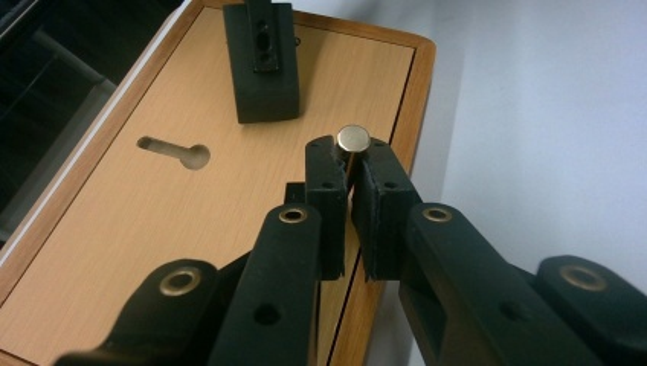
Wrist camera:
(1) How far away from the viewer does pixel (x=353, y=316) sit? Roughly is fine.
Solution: Around 0.11 meters.
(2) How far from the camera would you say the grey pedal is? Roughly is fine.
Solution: Not in the image.
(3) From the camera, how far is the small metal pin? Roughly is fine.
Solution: Around 0.10 meters.
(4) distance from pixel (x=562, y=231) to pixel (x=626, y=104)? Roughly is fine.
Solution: Around 0.05 meters.
